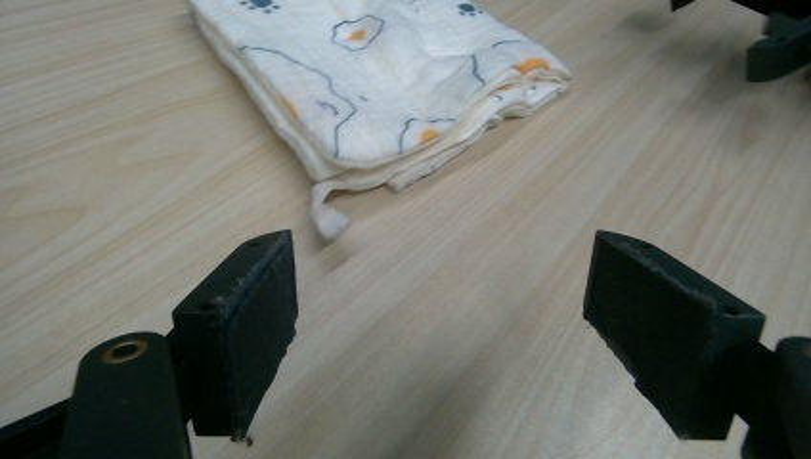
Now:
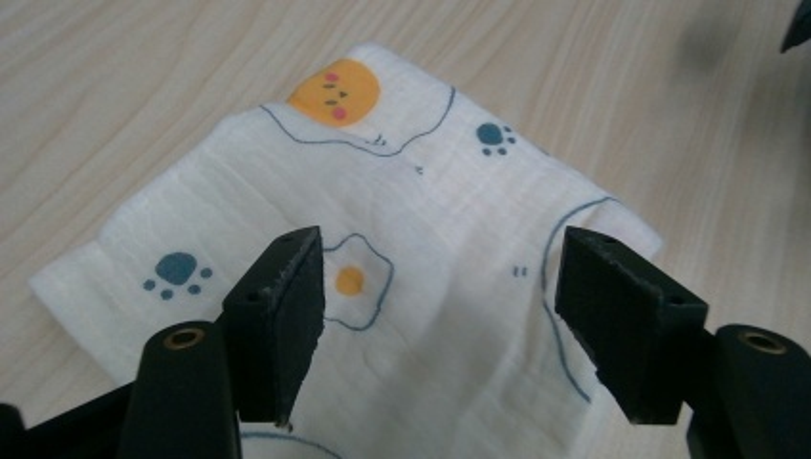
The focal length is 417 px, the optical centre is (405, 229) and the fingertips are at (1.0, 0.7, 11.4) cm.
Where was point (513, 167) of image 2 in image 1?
[476, 21]
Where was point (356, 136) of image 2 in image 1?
out of view
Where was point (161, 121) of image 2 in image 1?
out of view
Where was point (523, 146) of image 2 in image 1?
[486, 15]
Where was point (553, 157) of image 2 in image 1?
[504, 24]
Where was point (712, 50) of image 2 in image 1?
[650, 25]
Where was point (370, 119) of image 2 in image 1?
out of view
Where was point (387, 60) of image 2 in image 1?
out of view
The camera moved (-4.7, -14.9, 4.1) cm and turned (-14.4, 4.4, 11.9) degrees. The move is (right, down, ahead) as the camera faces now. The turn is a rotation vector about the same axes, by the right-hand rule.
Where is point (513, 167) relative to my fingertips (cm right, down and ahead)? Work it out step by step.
In image 1: (476, 21)
Lens distortion: small
Without the rotation = (476, 21) rotated by (14.4, -4.4, -11.9) degrees = (389, -139)
Disparity in y = -139 - 167 = -306 px
Pixels from centre = -139 - 229 = -368 px
Depth = (focal length * move down - pixels from centre * move ahead) / disparity = (417 * (-14.9) - (-368) * 4.1) / (-306) = (-6213.3 - (-1508.8)) / (-306) = -4704.5 / (-306) = 15.4 cm
Right of the camera = (x - centre x) * depth / focal length = (513 - 405) * 15.4 / 417 = 4.0 cm
Down from the camera = (y - centre y) * depth / focal length = (167 - 229) * 15.4 / 417 = -2.3 cm
Offset = (right, down, depth) - fingertips = (4.0, -2.3, 15.4) - (1.0, 0.7, 11.4) = (3.0, -3.0, 4.0) cm
Between the fingers? no
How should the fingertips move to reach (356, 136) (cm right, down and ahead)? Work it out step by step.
In image 1: out of view, so can't triangulate
Depth by eye ≈ 15.7 cm
Right of the camera = (x - centre x) * depth / focal length = (356 - 405) * 15.7 / 417 = -1.8 cm
Down from the camera = (y - centre y) * depth / focal length = (136 - 229) * 15.7 / 417 = -3.5 cm
Offset = (right, down, depth) - fingertips = (-1.8, -3.5, 15.7) - (1.0, 0.7, 11.4) = (-2.8, -4.2, 4.3) cm
Between the fingers? no
